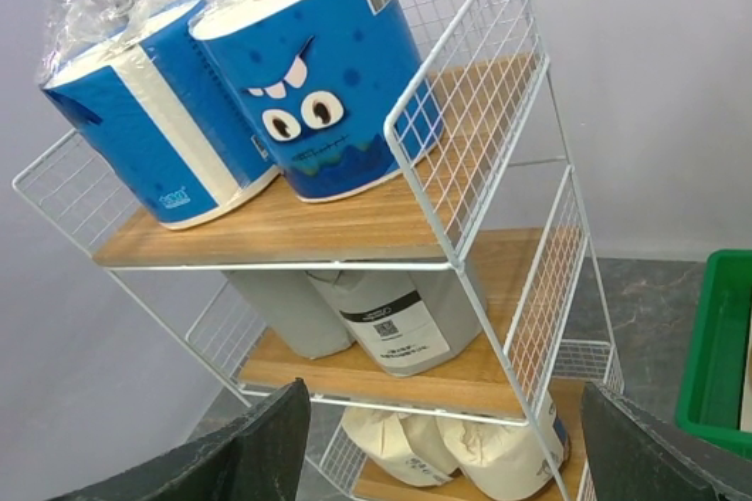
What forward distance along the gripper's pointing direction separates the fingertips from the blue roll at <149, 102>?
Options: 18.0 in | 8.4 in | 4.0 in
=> 8.4 in
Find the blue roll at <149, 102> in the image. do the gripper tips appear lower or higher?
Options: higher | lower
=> lower
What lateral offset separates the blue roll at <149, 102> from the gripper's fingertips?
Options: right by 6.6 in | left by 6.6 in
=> left by 6.6 in
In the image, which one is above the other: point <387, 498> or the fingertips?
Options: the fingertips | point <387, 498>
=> the fingertips
